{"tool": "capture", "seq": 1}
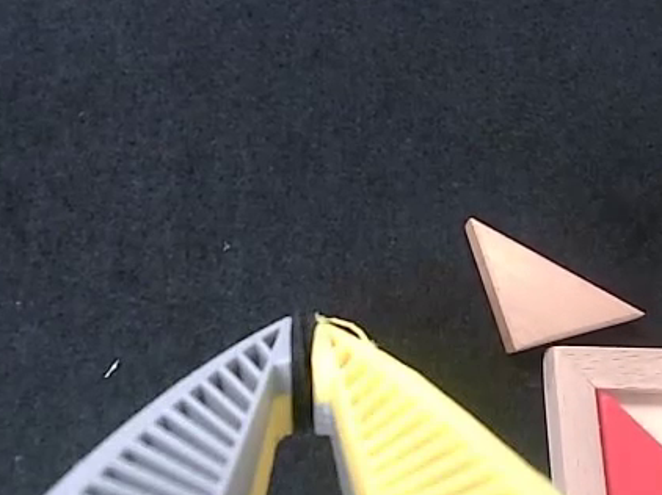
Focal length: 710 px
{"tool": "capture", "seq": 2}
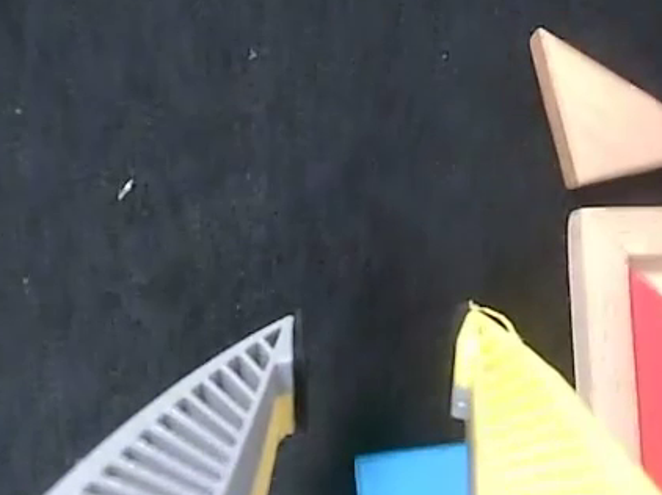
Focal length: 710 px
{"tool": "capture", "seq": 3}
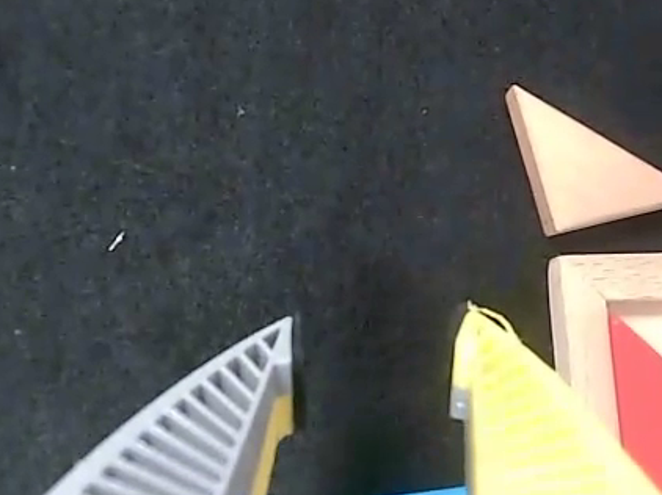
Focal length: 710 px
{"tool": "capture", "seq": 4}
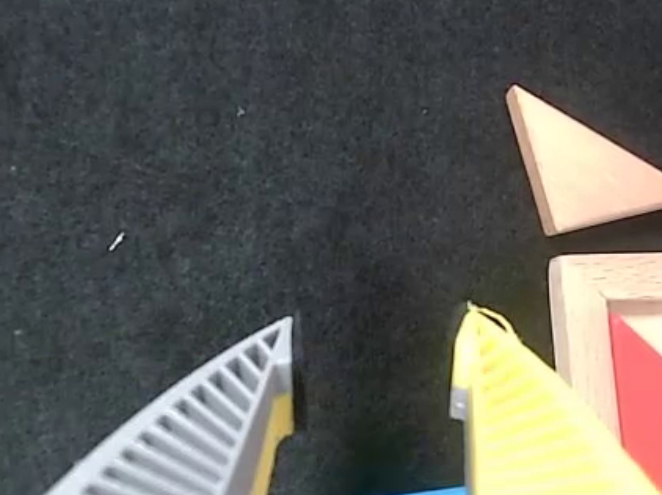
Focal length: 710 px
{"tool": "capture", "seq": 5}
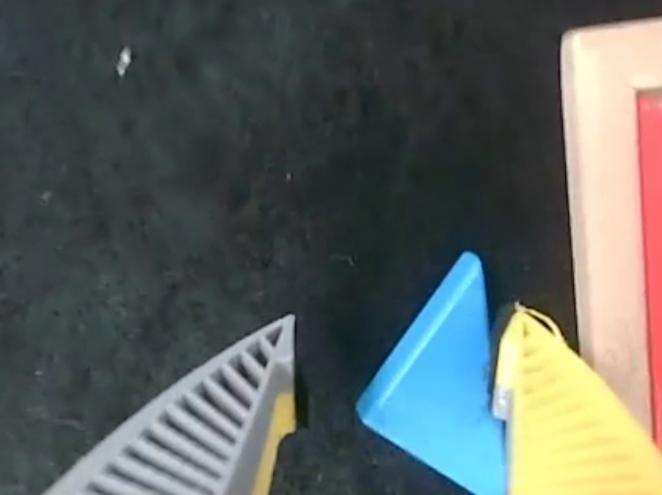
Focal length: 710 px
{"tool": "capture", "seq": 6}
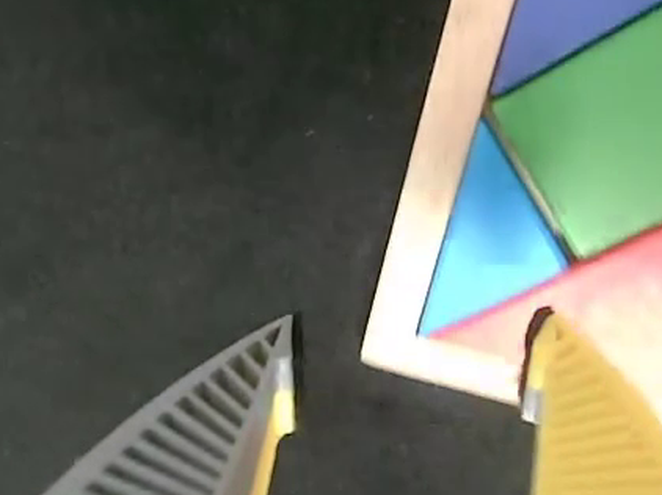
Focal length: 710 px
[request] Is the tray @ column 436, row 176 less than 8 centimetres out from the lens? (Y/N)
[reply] N
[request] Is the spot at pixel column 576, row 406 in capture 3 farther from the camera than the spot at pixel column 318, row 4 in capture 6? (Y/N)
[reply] N
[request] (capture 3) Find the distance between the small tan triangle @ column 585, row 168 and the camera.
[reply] 15.5 centimetres
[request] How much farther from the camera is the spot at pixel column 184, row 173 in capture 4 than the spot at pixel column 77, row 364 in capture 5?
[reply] 2.3 centimetres
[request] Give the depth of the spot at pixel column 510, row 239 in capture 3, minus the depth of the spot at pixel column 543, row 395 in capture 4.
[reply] 5.1 centimetres
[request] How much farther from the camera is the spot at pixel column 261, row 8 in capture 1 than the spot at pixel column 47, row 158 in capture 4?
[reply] 4.6 centimetres
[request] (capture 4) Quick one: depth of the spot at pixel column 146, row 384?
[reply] 15.0 centimetres
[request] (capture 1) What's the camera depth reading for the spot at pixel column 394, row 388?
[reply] 11.5 centimetres
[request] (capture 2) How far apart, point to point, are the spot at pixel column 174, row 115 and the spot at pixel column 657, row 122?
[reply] 10.2 centimetres
